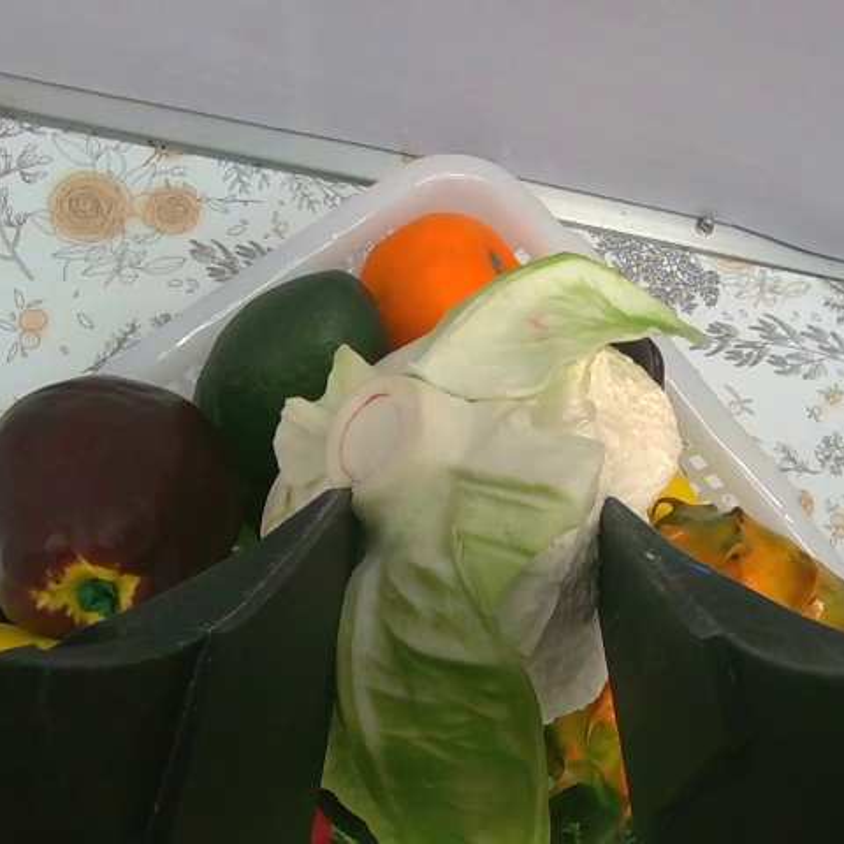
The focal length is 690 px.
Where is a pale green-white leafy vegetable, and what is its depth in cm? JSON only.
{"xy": [482, 447], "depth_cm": 13.2}
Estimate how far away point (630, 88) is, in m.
0.329
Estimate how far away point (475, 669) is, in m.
0.122
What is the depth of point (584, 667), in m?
0.143
